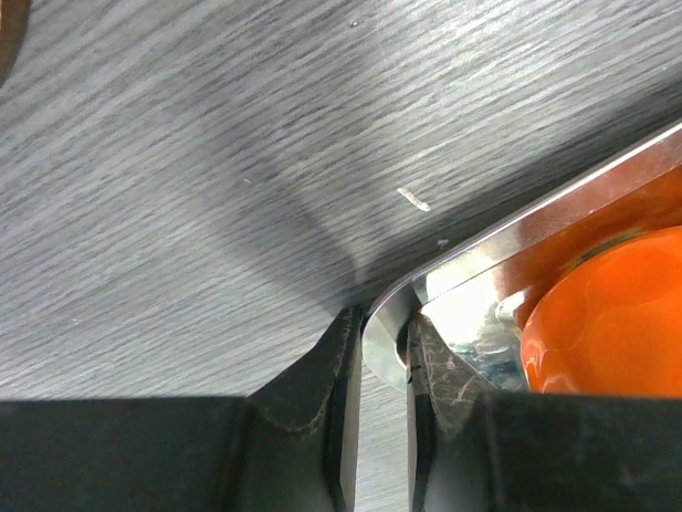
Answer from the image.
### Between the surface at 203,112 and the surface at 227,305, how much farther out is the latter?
42 millimetres

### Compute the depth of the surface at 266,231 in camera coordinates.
123 millimetres

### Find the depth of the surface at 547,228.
119 millimetres

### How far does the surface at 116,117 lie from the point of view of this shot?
100 millimetres

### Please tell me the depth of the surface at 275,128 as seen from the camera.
103 millimetres

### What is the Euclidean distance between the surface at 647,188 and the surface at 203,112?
105 millimetres

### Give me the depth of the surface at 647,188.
112 millimetres

